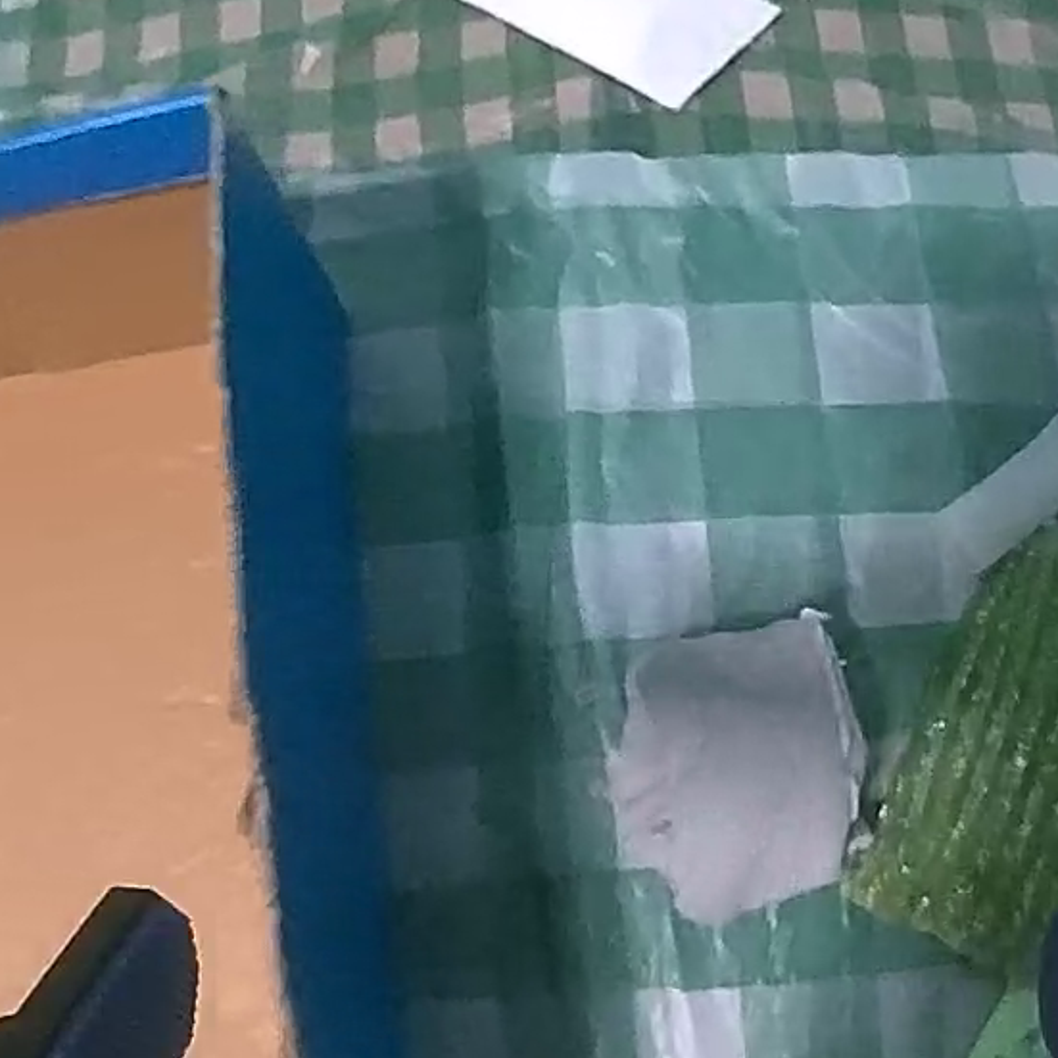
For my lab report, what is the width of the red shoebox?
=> I can't spot any red shoebox.
Planning a pinch grasp: is the pale grey folded cloth narrower than the 29 mm finger gap? Reply YES or NO.
=> NO
